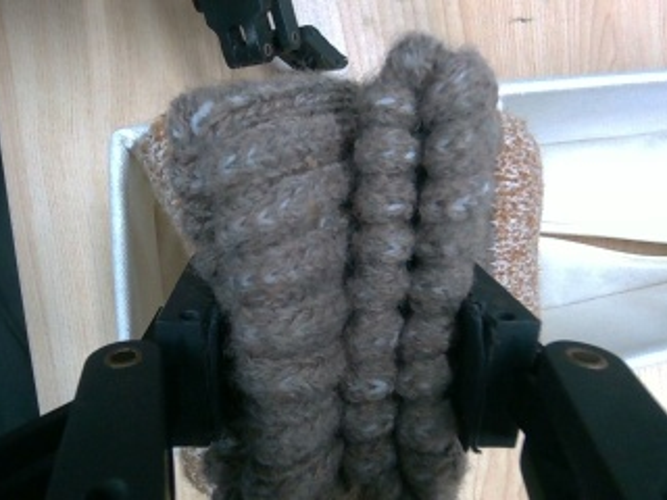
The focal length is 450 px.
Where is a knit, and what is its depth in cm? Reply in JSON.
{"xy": [328, 182], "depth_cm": 7.9}
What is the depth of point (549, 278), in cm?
25.9
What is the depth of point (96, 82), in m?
0.225
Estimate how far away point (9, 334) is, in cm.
26.7
